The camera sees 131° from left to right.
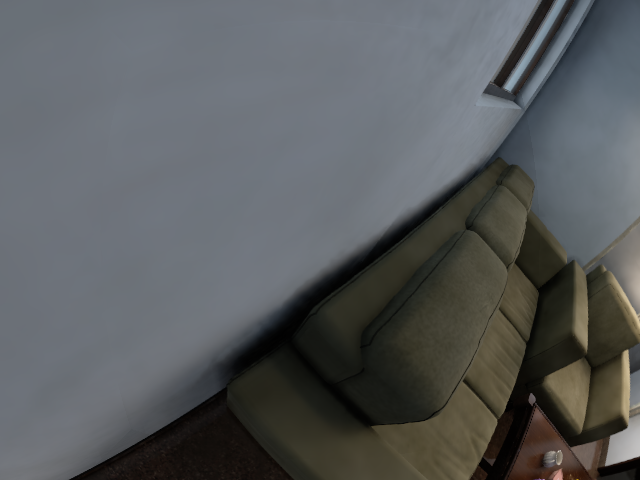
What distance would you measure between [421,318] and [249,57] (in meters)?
0.46

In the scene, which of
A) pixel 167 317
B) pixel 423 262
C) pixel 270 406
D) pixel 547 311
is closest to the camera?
pixel 167 317

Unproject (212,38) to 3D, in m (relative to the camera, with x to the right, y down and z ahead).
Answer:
(-0.043, -0.082, 0.087)

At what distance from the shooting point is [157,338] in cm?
24.7

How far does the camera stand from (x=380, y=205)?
46.8 centimetres

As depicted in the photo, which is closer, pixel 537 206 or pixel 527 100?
pixel 527 100

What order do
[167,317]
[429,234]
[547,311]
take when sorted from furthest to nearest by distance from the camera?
[547,311] → [429,234] → [167,317]

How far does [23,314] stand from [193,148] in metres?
0.15

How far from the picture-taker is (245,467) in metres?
0.82

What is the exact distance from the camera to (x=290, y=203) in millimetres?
244

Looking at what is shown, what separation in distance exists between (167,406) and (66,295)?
0.59 m

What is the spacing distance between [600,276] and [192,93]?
86.93 inches

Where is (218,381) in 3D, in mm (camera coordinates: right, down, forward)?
(-299, 416, 713)

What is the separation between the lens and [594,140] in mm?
1060

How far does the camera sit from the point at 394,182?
0.42 metres

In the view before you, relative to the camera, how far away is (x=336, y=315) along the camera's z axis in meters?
0.46

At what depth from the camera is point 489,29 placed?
8.86 inches

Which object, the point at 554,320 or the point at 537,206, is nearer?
the point at 554,320

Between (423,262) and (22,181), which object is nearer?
(22,181)

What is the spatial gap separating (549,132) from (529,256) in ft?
2.74

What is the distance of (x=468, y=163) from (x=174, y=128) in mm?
1079

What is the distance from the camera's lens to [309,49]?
0.12 metres

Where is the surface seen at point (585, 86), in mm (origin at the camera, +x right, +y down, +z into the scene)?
(1621, -937, 960)
